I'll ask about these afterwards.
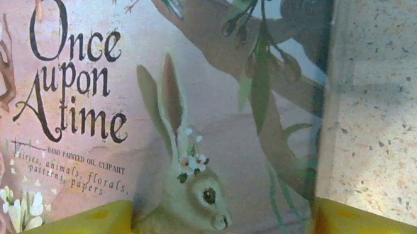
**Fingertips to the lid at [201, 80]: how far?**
about 46 mm

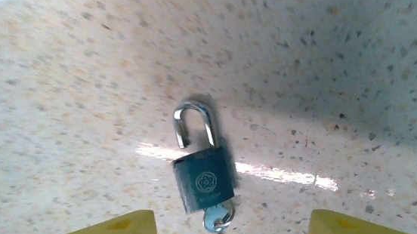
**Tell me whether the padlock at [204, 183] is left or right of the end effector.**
left

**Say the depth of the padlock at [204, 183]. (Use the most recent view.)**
about 136 mm

